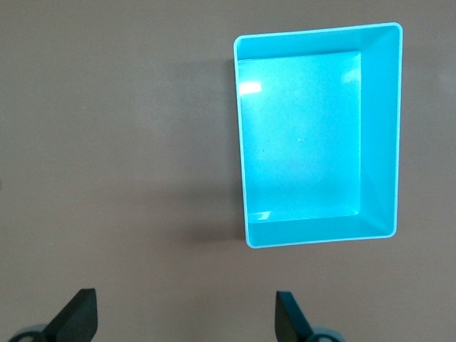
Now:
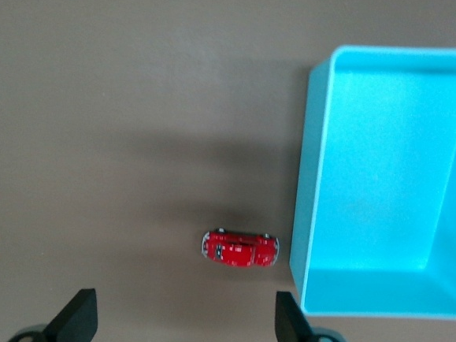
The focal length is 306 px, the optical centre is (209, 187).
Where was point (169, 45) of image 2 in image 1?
[127, 64]
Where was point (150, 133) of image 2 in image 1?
[122, 132]
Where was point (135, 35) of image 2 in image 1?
[100, 61]
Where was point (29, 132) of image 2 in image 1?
[32, 146]
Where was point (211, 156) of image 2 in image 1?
[171, 143]
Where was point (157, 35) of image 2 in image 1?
[117, 59]
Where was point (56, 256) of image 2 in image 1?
[62, 244]
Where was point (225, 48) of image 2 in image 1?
[168, 60]
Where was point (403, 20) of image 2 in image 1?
[295, 18]
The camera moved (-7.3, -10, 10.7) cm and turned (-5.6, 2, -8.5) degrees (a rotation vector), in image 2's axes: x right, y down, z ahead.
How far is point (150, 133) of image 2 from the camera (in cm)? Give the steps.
In image 1: (122, 132)
Lens distortion: small
Corrected for the turn = (122, 132) rotated by (5.6, -2, 8.5) degrees = (120, 86)
Parallax in y = 86 − 133 = -47 px
Pixels from centre = 86 − 187 = -101 px
Depth = (focal length × move down − pixels from centre × move ahead) ÷ parallax = (306 × (-10) − (-101) × 10.7) ÷ (-47) = (-3060 − (-1080.7)) ÷ (-47) = -1979.3 ÷ (-47) = 42.1 cm
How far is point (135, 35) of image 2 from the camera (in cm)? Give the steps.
In image 1: (100, 61)
Lens distortion: small
Corrected for the turn = (100, 61) rotated by (5.6, -2, 8.5) degrees = (106, 6)
Parallax in x = 106 − 135 = -29 px
Pixels from centre = 106 − 209 = -103 px
Depth = (focal length × move right − pixels from centre × move ahead) ÷ parallax = (306 × (-7.3) − (-103) × 10.7) ÷ (-29) = (-2233.8 − (-1102.1)) ÷ (-29) = -1131.7 ÷ (-29) = 39.0 cm
